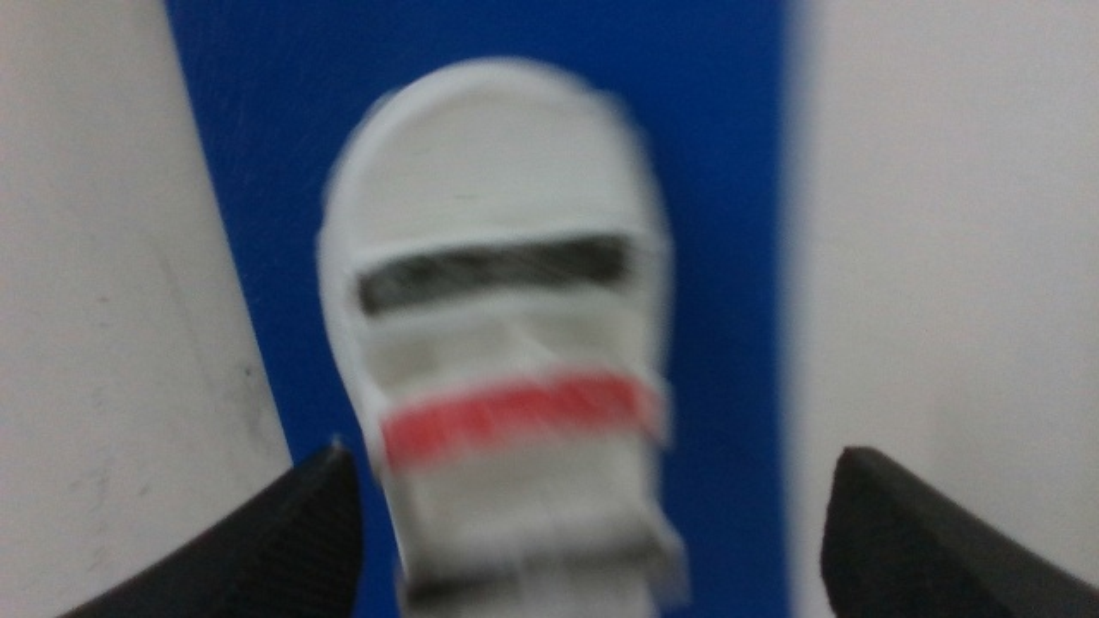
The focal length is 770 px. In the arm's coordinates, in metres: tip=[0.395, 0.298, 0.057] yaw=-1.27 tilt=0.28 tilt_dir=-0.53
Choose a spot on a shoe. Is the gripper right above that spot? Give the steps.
Shoe: pixel (498, 327)
Going straight down, the gripper lands at: (562, 482)
Offset right in the picture ≈ -0.010 m
Offset up in the picture ≈ 0.026 m
Picture right, in the arm's axes = (cos(yaw), sin(yaw)) = (cos(-1.27), sin(-1.27)) = (0.296, -0.955)
Picture up, in the arm's axes = (-sin(yaw), cos(yaw)) = (0.955, 0.296)
Move = offset right × picture right + offset up × picture up = -0.010 × (0.296, -0.955) + 0.026 × (0.955, 0.296) = (0.022, 0.017) m
New position = tip + move = (0.395, 0.298) + (0.022, 0.017) = (0.417, 0.315) m
Distance to move = √(0.022² + 0.017²) = 0.028 m
Lined up (within 0.02 m)? 0.028 ≥ 0.02, so no
